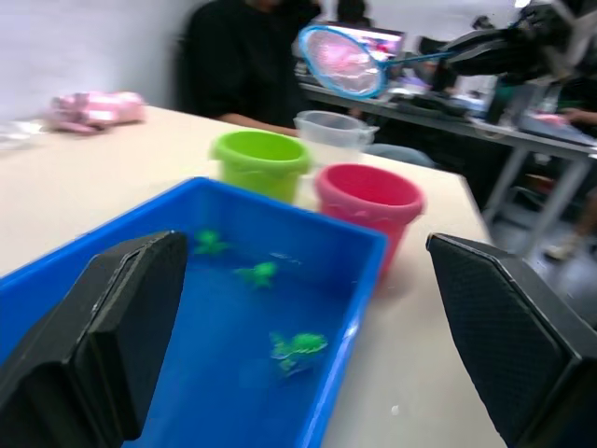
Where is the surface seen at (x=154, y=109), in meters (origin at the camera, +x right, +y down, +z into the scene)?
(-0.314, -0.256, 0.822)

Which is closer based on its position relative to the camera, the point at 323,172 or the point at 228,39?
the point at 323,172

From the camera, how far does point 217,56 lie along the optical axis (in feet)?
3.132

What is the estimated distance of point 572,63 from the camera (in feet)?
1.130

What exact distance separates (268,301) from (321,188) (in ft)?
0.396

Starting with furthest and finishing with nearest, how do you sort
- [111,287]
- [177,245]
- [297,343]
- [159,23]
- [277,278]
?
[159,23]
[277,278]
[297,343]
[177,245]
[111,287]

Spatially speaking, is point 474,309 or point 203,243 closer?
point 474,309

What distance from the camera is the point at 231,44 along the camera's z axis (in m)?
0.963

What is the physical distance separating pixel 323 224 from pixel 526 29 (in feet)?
0.904

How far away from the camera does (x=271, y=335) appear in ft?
0.916

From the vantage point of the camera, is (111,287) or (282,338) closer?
(111,287)

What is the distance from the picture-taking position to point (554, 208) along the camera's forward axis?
1253 mm

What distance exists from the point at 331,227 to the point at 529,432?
0.260m

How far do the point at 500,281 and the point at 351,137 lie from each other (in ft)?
1.511

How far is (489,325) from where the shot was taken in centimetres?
7.3

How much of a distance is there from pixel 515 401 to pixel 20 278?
0.258m

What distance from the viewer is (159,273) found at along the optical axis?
7.7 centimetres

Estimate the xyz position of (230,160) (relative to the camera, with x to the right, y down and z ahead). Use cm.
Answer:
(-6.8, -6.8, 39.3)

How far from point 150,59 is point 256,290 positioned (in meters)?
0.801

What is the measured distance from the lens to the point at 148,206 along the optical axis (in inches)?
11.93

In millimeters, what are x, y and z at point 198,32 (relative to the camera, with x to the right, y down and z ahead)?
(-245, -490, 933)

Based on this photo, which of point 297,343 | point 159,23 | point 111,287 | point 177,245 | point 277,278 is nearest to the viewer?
point 111,287

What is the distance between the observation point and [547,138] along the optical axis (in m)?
1.150
